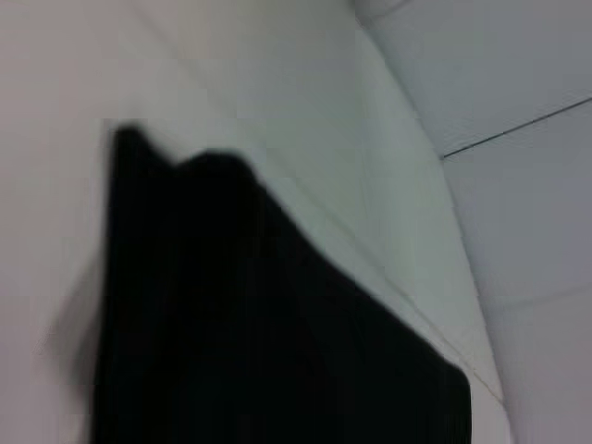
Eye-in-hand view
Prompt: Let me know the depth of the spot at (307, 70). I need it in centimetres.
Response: About 62 centimetres

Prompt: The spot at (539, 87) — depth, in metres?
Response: About 1.03 metres

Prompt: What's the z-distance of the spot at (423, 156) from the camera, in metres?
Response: About 1.04 metres

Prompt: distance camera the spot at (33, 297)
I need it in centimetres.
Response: About 21 centimetres

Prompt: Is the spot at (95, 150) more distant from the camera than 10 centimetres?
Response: Yep

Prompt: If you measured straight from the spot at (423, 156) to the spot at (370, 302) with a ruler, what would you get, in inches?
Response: About 24 inches

